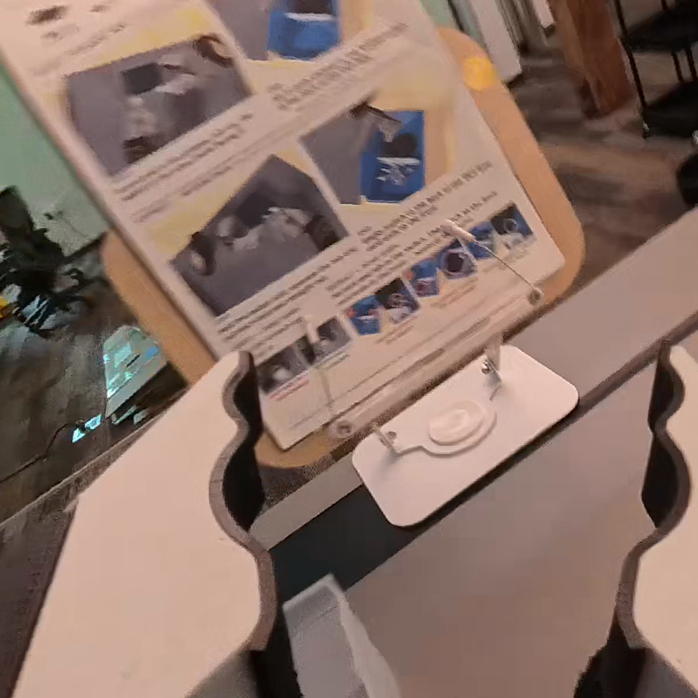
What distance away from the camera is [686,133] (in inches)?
98.27

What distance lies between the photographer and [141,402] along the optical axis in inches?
125.70

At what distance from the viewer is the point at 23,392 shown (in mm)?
4503

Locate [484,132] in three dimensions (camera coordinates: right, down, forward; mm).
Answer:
(117, -174, 530)

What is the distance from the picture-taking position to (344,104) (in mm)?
519

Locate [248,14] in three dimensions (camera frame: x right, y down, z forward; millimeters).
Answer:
(-65, -243, 521)

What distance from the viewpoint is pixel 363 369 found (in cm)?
52.4

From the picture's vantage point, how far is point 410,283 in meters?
0.530

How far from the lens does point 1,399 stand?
15.101ft

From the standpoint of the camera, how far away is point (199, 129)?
513 millimetres

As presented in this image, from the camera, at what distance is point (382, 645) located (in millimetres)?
503
